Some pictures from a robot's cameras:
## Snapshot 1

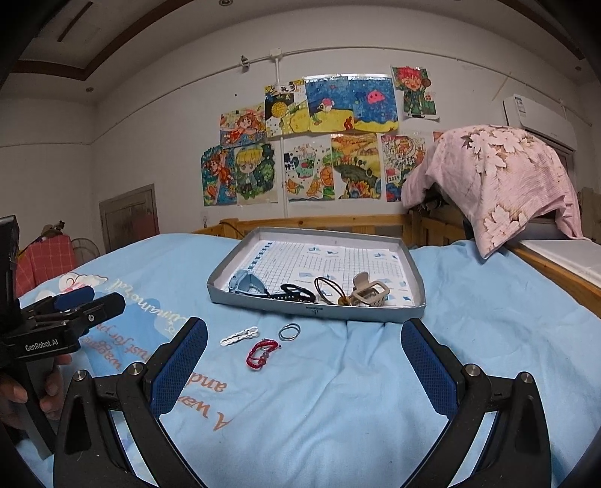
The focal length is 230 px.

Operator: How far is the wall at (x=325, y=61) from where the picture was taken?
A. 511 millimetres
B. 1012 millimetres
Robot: B
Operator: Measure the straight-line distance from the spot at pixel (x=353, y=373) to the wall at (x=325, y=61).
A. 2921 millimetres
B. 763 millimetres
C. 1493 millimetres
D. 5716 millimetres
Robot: C
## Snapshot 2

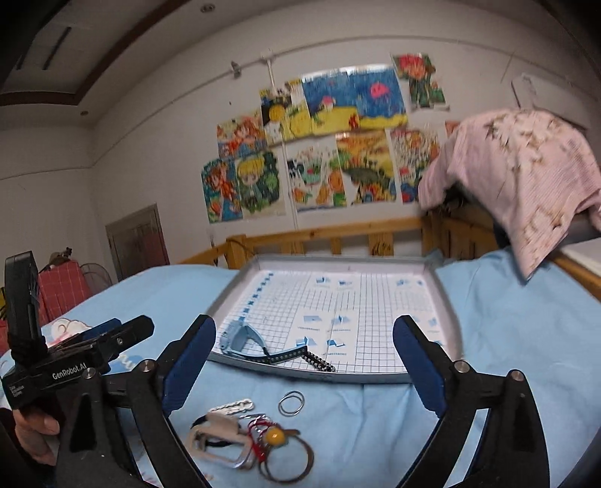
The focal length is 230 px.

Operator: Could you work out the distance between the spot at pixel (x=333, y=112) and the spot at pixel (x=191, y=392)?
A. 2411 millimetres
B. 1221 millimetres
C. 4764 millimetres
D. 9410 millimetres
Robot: B
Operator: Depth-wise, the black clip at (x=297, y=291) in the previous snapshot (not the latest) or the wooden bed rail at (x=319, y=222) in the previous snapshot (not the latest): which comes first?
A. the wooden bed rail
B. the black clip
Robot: B
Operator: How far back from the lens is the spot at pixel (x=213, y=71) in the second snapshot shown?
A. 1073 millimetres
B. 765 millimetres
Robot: A
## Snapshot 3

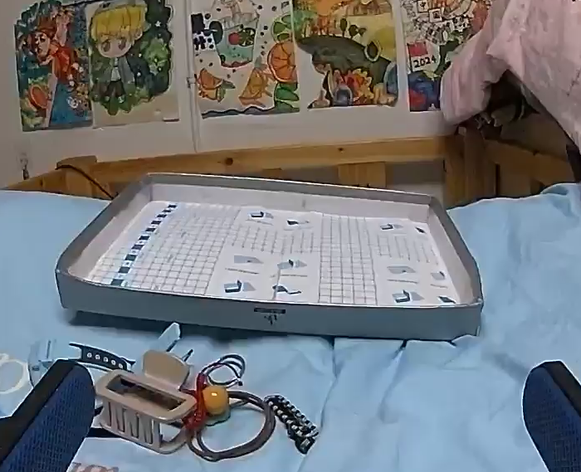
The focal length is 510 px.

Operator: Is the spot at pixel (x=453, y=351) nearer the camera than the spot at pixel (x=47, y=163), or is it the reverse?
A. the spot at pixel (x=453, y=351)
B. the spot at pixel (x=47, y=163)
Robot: A
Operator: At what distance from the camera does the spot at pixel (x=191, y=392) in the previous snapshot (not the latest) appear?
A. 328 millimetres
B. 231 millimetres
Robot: B
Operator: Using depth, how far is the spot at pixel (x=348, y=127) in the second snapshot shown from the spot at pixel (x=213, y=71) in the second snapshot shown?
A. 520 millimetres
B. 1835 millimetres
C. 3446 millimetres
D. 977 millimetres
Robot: D
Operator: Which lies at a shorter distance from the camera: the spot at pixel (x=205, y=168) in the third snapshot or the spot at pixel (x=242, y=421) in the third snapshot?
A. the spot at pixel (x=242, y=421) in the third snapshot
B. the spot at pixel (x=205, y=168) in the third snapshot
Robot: A
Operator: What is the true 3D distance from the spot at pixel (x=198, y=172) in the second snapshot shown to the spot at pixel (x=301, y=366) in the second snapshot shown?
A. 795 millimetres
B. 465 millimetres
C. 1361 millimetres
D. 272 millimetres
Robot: C
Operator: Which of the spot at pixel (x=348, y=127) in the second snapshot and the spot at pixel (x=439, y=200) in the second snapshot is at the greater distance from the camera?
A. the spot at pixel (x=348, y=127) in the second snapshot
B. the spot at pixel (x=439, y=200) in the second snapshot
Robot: A
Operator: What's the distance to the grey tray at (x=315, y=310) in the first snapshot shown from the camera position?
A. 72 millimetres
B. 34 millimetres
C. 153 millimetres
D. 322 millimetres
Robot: D
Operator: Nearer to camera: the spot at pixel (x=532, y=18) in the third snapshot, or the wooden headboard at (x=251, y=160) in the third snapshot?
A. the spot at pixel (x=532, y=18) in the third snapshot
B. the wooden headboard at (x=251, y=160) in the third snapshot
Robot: A
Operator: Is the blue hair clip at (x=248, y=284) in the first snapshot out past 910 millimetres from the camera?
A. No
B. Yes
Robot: A
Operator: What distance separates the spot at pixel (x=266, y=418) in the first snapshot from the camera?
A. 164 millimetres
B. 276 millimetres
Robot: A
